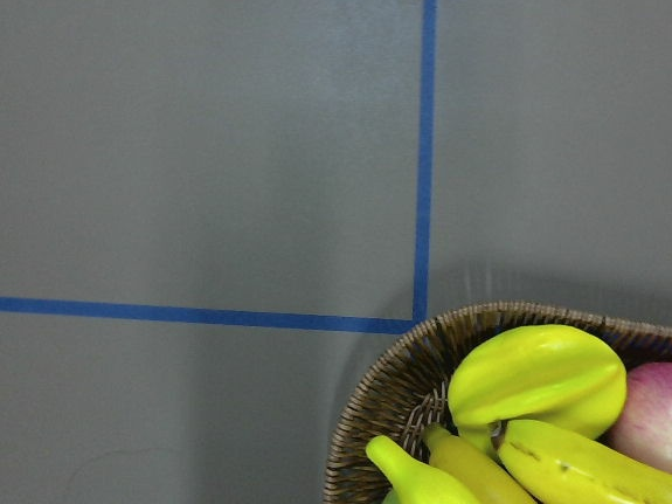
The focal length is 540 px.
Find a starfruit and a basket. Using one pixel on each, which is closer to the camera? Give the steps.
Starfruit: at (552, 372), depth ≈ 30.1 cm
Basket: at (399, 398), depth ≈ 34.6 cm
Depths: 30.1 < 34.6
Closer to the camera: starfruit
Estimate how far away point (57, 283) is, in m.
0.374
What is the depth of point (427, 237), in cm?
38.0
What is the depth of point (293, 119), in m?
0.388
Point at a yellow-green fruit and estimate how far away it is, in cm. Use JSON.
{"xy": [452, 454], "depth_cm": 30.0}
